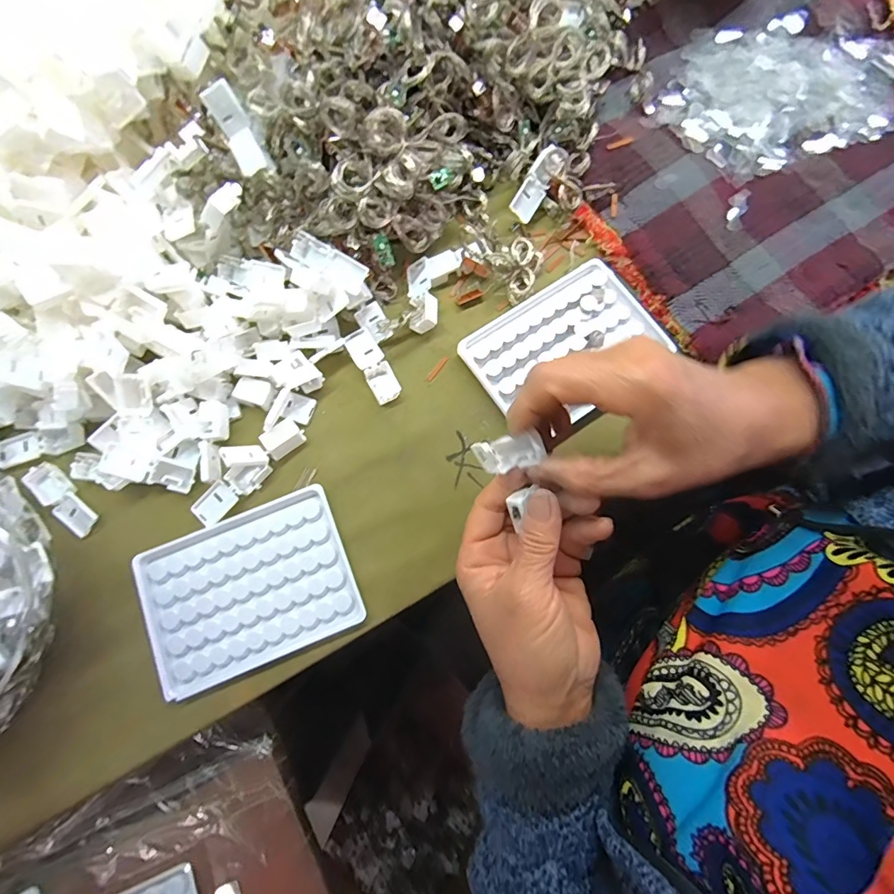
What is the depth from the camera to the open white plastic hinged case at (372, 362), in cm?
32.7
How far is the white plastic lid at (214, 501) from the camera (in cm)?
30.3
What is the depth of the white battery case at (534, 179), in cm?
35.1
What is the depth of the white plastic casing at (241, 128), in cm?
29.3
